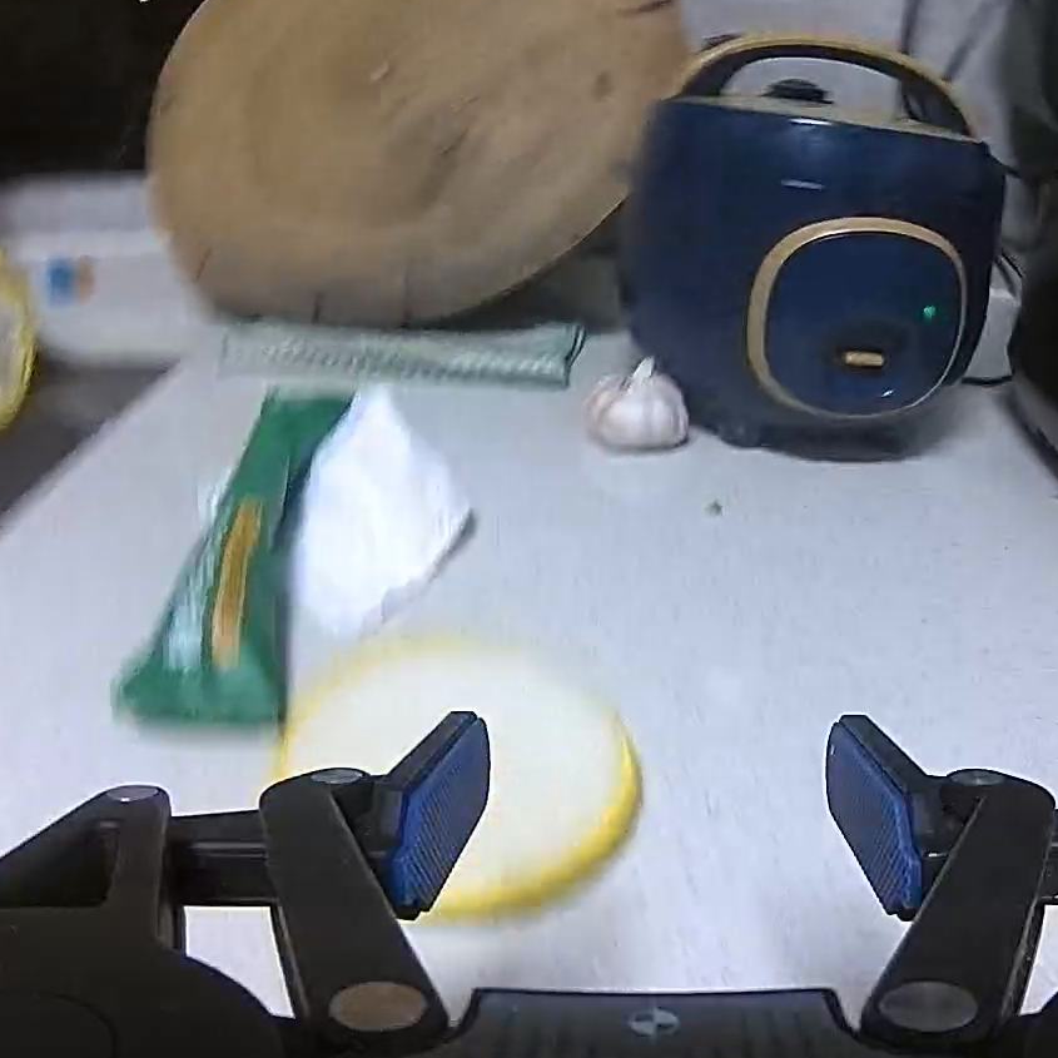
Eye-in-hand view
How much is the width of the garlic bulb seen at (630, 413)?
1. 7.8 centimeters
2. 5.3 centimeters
2. 5.3 centimeters
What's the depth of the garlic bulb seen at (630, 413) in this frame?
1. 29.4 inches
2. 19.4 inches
2. 19.4 inches
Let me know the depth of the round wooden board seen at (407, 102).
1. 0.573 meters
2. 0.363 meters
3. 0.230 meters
1. 0.573 meters
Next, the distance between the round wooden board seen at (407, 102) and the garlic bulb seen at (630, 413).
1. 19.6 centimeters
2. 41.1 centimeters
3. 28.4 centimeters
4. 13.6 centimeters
3. 28.4 centimeters
